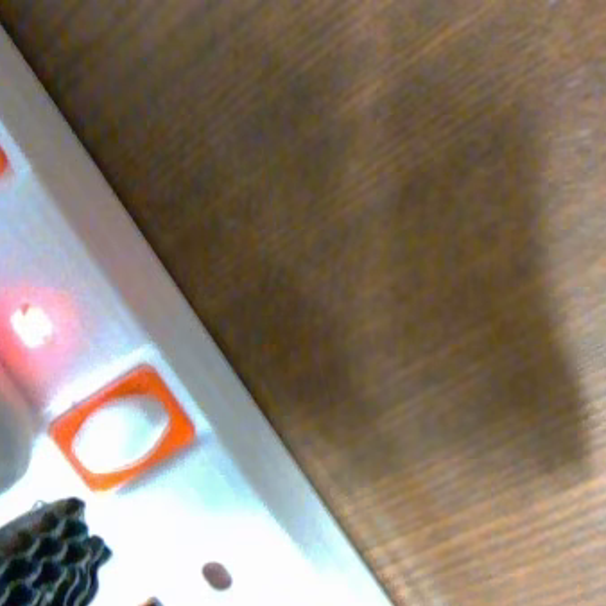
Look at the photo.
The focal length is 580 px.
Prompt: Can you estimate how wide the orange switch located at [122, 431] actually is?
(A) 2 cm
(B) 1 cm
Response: A

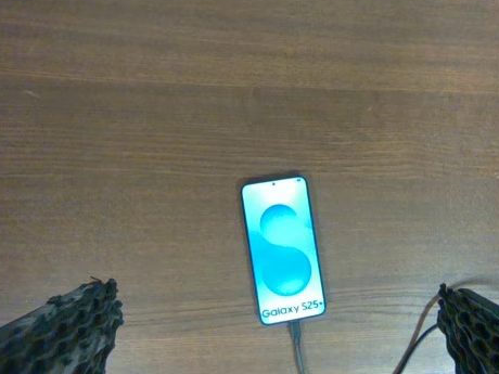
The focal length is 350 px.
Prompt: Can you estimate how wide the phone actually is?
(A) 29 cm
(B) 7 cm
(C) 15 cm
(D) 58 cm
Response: B

